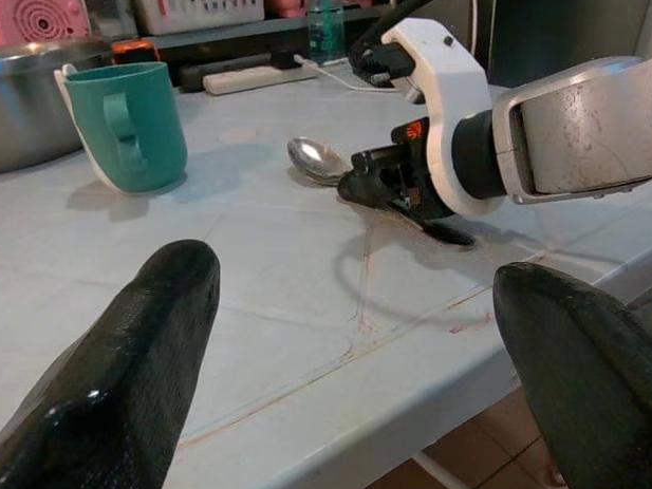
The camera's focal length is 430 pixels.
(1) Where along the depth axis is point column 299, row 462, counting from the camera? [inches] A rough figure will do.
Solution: approximately 6 inches
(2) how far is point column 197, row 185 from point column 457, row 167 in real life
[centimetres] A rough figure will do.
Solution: approximately 23 centimetres
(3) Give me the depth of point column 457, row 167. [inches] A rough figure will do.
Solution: approximately 9 inches
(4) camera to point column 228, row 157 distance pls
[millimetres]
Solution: approximately 417 millimetres
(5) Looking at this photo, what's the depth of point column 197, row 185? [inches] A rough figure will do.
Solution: approximately 14 inches
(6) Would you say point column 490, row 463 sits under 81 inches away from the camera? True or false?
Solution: true
